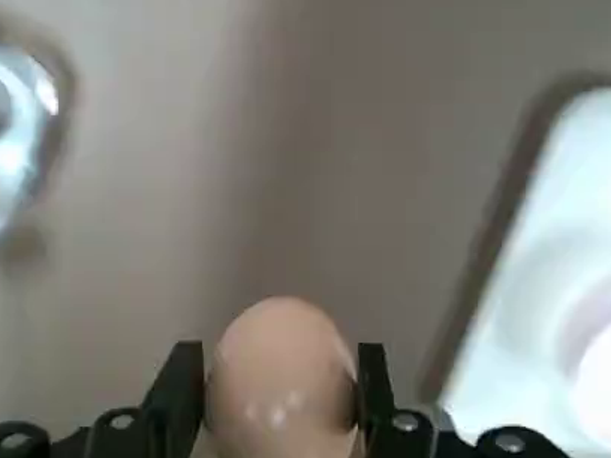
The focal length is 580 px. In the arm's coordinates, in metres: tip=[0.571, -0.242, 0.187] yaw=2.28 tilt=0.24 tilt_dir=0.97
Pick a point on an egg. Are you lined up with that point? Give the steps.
Egg: pixel (279, 401)
Spot straight below the gripper: (281, 371)
Offset right in the picture ≈ -0.001 m
Offset up in the picture ≈ 0.005 m (as if seen from straight overhead; perspective puts the point's pixel below the landing spot)
Picture right, in the arm's axes = (cos(yaw), sin(yaw)) = (cos(2.28), sin(2.28)) = (-0.651, 0.759)
Picture up, in the arm's axes = (-sin(yaw), cos(yaw)) = (-0.759, -0.651)
Move = offset right × picture right + offset up × picture up = -0.001 × (-0.651, 0.759) + 0.005 × (-0.759, -0.651) = (-0.003, -0.004) m
Goal = tip + move = (0.571, -0.242) + (-0.003, -0.004) = (0.568, -0.246) m
Length of the move = √((-0.003)² + (-0.004)²) = 0.005 m
Lined up (within 0.02 m)? 0.005 < 0.02, so yes
